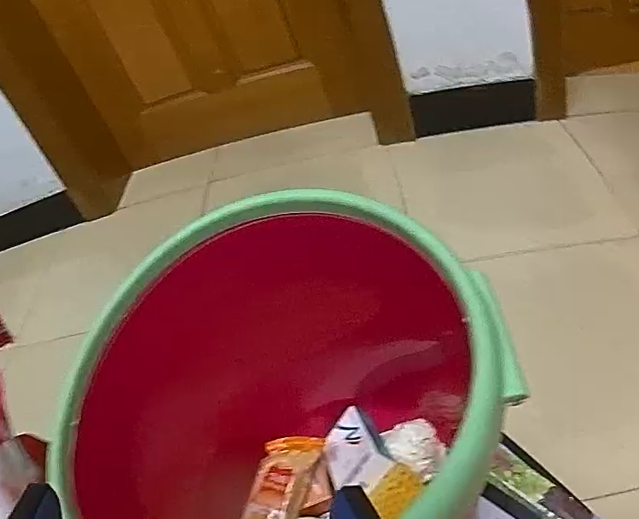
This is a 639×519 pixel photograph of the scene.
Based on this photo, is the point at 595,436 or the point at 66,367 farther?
the point at 66,367

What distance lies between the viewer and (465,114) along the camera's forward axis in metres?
1.31

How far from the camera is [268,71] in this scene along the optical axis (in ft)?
4.72

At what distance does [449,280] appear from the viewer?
0.822 ft

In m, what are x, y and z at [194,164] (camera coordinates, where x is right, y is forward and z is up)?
(-0.370, 1.558, 0.298)

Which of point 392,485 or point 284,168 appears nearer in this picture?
point 392,485

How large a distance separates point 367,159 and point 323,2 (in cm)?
45.3

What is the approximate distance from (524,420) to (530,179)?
617 millimetres

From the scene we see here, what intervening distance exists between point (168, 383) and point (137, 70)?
1.31 meters

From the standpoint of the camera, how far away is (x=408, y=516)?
166 mm

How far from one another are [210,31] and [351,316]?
1.24 meters

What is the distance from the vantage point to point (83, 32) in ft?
4.28

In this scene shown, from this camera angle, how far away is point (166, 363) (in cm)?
34.4

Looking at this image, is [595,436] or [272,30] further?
[272,30]

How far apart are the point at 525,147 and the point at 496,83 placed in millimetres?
177

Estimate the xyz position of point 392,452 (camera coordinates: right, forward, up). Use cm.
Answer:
(6.3, 40.1, -15.2)

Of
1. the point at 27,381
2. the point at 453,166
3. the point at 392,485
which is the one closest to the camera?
the point at 392,485

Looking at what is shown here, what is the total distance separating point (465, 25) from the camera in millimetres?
1161

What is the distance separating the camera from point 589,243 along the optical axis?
97.5 cm

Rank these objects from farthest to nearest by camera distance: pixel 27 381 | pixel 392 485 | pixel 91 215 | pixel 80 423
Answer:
pixel 91 215
pixel 27 381
pixel 392 485
pixel 80 423

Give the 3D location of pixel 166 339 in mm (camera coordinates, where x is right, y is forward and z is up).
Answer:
(-103, 341, -54)

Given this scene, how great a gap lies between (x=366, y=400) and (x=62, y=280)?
115.0cm

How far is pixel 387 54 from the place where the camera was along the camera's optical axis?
1201 mm
